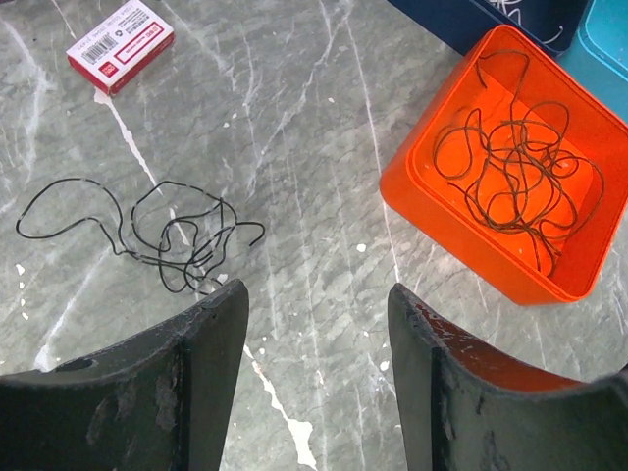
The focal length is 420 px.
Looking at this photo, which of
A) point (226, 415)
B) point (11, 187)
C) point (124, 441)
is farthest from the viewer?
point (11, 187)

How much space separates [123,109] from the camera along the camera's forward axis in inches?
12.67

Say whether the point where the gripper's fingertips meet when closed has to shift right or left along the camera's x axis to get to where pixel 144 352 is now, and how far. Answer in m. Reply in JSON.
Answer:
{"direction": "left", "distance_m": 0.034}

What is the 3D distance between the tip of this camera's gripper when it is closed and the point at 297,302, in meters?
0.177

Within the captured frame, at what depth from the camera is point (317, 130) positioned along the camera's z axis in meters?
0.357

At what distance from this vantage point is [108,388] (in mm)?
58

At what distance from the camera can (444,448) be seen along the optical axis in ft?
0.242

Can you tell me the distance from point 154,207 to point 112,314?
79 millimetres

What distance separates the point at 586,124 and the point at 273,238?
31.7cm

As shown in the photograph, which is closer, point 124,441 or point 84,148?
point 124,441

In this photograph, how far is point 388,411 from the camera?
32.1 cm

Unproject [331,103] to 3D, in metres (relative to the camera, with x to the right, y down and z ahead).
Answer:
(0.015, -0.114, 0.366)

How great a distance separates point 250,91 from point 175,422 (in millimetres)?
310

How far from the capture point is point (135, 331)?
292mm

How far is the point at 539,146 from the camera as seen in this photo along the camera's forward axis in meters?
0.408

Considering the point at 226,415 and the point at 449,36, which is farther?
the point at 449,36

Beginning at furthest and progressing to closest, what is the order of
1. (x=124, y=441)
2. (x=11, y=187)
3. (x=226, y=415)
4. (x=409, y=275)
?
(x=409, y=275) > (x=11, y=187) > (x=226, y=415) > (x=124, y=441)

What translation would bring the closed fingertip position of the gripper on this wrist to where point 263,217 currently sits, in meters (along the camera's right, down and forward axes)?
(-0.040, -0.032, 0.181)

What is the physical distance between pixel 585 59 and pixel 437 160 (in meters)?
0.182

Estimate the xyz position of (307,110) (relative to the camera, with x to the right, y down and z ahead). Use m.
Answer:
(-0.005, -0.106, 0.359)

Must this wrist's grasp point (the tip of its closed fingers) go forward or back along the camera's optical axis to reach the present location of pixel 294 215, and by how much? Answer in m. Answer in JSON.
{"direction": "forward", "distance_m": 0.187}

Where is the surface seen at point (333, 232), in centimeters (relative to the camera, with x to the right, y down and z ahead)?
(1.6, -0.3, 34.2)

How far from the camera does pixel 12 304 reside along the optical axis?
0.279m

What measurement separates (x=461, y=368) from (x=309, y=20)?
14.77 inches

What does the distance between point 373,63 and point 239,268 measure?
222 millimetres

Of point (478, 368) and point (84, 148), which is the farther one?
point (84, 148)

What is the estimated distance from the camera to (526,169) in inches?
15.66
